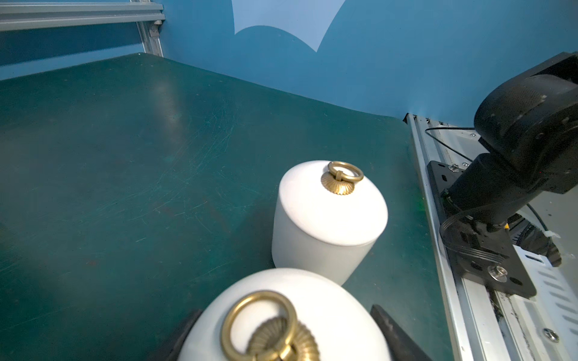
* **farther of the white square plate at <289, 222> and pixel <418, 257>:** white square plate not visible
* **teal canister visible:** no
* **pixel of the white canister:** <281, 312>
